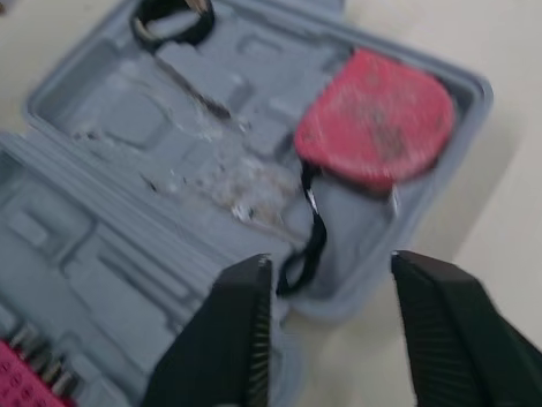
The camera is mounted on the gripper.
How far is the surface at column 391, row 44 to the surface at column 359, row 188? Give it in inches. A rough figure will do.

3 inches

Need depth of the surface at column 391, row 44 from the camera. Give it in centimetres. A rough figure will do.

20 centimetres

